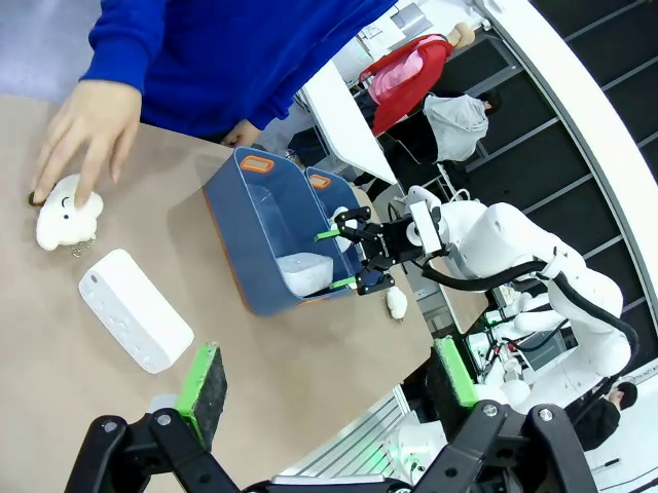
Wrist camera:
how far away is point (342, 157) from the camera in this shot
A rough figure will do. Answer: Roughly 130 centimeters from the viewpoint.
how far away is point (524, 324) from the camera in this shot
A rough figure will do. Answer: Roughly 192 centimeters from the viewpoint.
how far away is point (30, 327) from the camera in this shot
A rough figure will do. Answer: Roughly 29 centimeters from the viewpoint.
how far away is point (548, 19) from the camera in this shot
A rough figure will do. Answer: Roughly 356 centimeters from the viewpoint.
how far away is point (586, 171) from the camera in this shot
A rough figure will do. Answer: Roughly 377 centimeters from the viewpoint.
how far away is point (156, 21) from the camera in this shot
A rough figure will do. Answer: Roughly 36 centimeters from the viewpoint.
